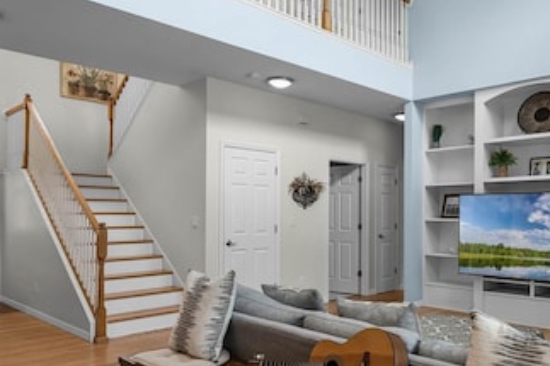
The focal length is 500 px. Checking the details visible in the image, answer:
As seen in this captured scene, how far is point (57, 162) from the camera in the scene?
6280 mm

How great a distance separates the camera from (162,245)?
21.7 ft

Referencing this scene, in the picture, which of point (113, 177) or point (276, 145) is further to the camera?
point (113, 177)

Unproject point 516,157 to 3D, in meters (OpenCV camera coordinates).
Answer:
(2.87, -0.30, 5.51)

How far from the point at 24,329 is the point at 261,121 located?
352 cm

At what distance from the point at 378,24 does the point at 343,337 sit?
15.7 feet

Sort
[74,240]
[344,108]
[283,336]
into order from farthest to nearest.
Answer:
[344,108] > [74,240] > [283,336]

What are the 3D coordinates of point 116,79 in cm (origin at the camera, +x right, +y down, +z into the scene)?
(-256, -171, 899)

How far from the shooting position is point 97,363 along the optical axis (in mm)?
4367

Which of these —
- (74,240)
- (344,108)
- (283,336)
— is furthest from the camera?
(344,108)

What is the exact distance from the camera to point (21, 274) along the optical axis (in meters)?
7.05

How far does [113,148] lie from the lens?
797 centimetres

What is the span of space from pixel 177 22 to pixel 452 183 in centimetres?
369

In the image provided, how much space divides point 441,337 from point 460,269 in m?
1.16

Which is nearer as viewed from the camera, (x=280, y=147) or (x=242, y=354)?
(x=242, y=354)

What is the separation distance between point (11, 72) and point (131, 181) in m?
2.55

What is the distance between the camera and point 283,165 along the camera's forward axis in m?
6.58

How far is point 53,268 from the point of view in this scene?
606 cm

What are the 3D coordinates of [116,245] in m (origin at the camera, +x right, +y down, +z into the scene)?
(-1.92, 0.81, 6.56)

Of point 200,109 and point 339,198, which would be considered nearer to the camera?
point 200,109

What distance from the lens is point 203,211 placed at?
5.94 meters

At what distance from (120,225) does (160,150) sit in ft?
3.68

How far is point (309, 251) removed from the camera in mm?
6769
